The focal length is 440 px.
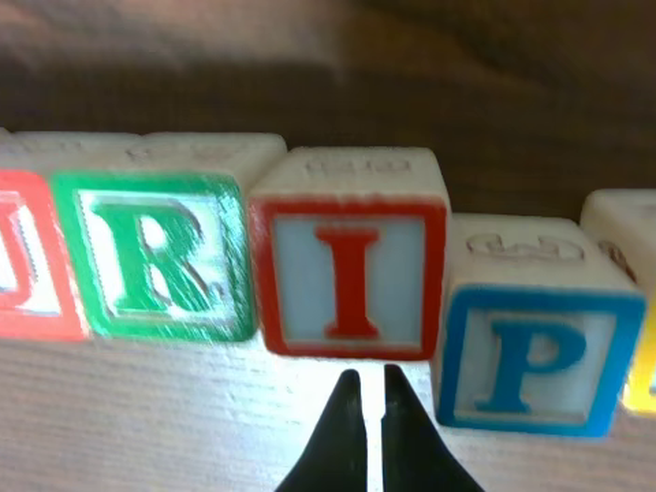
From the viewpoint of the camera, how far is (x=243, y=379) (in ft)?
0.39

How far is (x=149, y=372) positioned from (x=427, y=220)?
95 millimetres

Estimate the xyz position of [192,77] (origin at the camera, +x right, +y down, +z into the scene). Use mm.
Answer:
(-27, -33, 89)

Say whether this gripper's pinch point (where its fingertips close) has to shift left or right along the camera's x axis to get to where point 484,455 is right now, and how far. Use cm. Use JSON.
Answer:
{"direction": "right", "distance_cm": 3.6}

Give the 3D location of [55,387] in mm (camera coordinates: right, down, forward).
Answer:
(-77, 40, 131)

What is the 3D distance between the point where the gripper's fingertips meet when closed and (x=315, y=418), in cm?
3.2

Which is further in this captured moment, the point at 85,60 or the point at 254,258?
the point at 85,60

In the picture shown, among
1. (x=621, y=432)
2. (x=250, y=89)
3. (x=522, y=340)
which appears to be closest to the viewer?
(x=522, y=340)

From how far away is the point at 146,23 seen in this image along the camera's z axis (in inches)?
3.41

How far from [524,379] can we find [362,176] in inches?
1.68

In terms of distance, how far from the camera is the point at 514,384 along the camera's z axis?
0.07 meters

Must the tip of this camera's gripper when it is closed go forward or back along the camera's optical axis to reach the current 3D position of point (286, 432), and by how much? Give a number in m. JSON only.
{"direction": "forward", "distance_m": 0.031}

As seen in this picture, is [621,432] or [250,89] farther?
[621,432]

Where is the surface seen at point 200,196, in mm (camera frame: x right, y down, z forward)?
(-19, -7, 67)

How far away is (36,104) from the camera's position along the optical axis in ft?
0.32

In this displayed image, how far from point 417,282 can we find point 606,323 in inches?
1.17

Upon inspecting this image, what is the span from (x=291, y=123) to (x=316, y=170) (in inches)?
0.80

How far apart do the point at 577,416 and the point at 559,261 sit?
0.03 meters

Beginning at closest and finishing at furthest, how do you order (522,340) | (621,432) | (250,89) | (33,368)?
(522,340) < (250,89) < (621,432) < (33,368)

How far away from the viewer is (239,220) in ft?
0.22

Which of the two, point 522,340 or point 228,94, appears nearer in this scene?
point 522,340

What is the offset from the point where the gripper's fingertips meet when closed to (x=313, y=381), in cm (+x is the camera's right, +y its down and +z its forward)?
(-1.0, 0.1, 2.2)

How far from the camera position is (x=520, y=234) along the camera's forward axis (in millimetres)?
82

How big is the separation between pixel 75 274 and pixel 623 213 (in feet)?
0.31

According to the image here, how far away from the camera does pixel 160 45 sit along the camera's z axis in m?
0.09

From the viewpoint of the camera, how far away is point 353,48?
83mm

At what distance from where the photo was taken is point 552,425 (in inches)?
2.93
